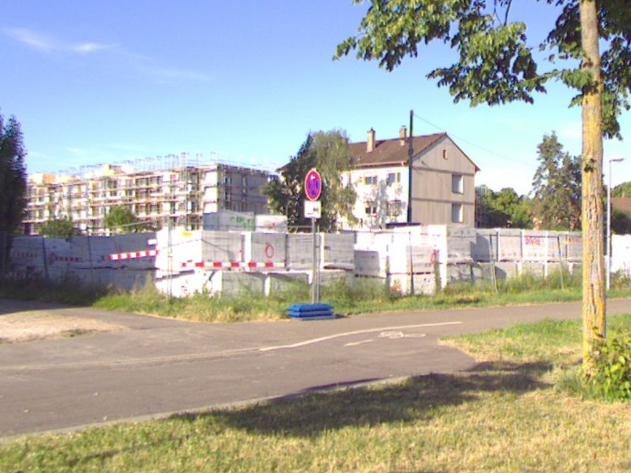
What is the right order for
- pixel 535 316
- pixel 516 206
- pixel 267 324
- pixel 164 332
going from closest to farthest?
pixel 164 332 < pixel 267 324 < pixel 535 316 < pixel 516 206

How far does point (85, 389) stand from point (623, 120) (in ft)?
23.6

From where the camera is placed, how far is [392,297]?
70.5ft

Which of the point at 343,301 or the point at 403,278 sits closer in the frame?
the point at 343,301

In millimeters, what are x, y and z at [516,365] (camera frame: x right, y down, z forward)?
(2502, 1546, 10353)

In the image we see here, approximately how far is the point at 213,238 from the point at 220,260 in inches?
39.5

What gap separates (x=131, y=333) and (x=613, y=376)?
29.2 feet

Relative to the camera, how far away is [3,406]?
321 inches

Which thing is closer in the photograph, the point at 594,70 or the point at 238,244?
the point at 594,70

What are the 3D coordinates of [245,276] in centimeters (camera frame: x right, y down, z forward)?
(-155, 89, 1969)

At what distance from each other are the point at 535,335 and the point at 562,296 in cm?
1054

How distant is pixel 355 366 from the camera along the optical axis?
10466 mm

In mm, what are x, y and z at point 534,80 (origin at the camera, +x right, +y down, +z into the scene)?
(2383, -1633, 9128)

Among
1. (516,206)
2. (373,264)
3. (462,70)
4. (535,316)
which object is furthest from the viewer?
(516,206)

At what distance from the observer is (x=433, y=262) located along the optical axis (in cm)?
2437

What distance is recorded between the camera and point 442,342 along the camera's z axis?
13267 mm

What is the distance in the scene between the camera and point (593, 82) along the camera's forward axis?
8.59 m

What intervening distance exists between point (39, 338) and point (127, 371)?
415cm

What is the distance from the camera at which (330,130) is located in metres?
72.0

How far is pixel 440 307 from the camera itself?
19907 millimetres

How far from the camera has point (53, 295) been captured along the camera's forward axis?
74.1 ft

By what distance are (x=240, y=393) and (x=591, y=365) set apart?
11.5ft

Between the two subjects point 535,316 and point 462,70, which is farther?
point 535,316
